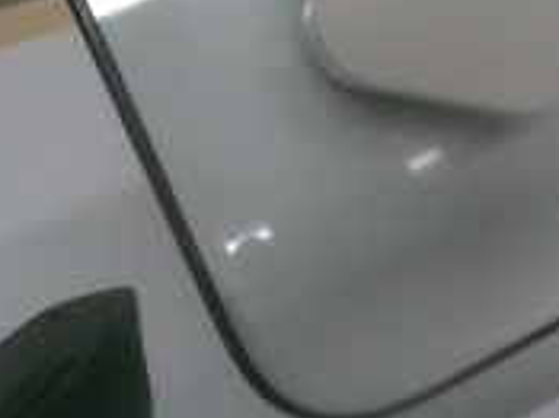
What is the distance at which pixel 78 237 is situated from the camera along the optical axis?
26.4 centimetres

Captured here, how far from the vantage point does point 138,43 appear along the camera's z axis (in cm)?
15.1

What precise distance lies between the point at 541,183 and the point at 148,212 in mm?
150

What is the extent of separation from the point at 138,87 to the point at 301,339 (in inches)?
2.52

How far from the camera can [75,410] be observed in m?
0.07

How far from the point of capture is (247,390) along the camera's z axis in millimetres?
205

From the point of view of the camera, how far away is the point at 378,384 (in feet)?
0.53

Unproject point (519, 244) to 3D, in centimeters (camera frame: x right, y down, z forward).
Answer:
(6.0, 0.9, 16.7)

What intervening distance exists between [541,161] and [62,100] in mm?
227

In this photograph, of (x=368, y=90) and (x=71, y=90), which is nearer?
(x=368, y=90)

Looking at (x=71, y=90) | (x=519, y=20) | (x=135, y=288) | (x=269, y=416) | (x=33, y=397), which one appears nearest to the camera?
(x=33, y=397)

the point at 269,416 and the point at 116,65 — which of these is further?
the point at 269,416

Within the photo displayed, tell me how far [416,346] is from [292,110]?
6.2cm

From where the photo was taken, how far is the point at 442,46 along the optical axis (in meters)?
0.15

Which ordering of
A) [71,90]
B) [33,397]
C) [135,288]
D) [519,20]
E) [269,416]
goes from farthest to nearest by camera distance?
1. [71,90]
2. [135,288]
3. [269,416]
4. [519,20]
5. [33,397]

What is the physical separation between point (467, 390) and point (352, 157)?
8.0cm

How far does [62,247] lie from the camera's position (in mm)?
262

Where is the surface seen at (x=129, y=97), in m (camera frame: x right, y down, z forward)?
(-0.030, -0.022, 0.151)

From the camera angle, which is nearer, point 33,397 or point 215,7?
point 33,397

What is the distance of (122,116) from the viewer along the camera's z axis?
0.15 metres

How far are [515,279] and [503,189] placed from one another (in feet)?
0.07

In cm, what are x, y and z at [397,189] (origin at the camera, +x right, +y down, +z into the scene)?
(2.8, -0.4, 16.1)

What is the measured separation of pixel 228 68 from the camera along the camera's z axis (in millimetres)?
153
